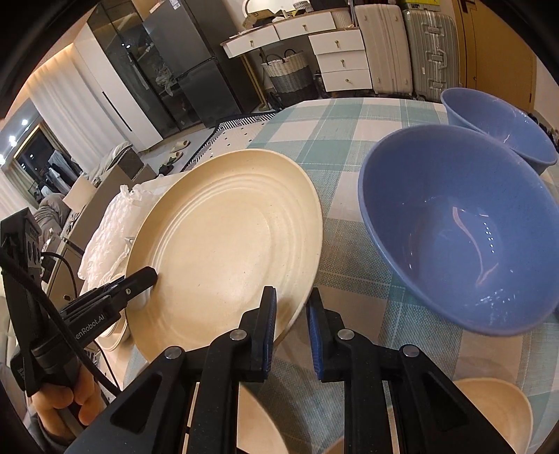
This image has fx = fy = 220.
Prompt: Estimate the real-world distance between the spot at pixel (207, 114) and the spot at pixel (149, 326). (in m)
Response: ~2.279 m

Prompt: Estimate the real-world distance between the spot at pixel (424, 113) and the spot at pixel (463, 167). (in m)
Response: ~0.259 m

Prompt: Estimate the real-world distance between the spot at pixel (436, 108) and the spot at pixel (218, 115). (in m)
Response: ~2.074 m

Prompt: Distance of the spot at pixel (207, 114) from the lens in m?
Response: ~1.811 m

